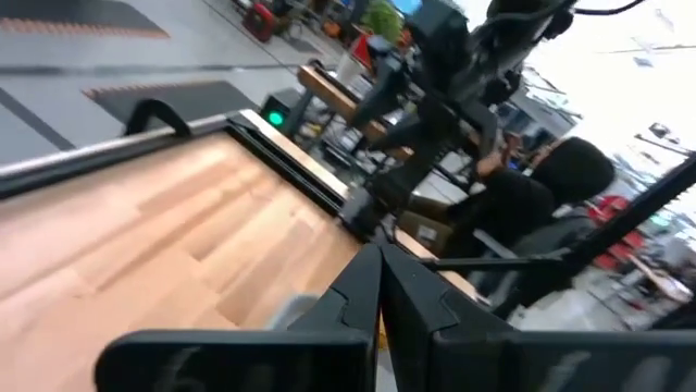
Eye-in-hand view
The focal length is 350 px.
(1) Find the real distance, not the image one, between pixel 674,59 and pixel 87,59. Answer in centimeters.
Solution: 583.5 centimeters
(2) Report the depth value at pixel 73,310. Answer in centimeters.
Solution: 33.0 centimeters
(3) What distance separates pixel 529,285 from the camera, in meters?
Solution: 0.736 meters
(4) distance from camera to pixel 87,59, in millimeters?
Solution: 2225 millimeters
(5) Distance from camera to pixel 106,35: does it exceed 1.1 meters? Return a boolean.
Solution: true
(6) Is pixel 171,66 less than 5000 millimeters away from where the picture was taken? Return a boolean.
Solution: true
